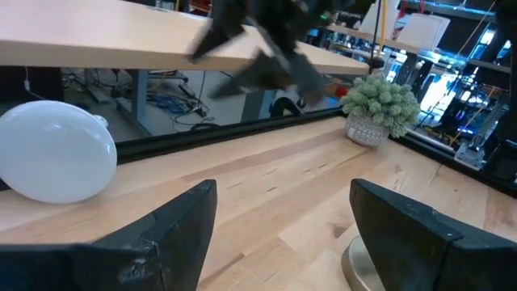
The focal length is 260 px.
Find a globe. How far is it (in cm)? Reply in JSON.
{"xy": [58, 150], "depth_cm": 22.7}
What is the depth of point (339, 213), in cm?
33.7
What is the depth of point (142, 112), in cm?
223.1
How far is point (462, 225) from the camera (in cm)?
6.8
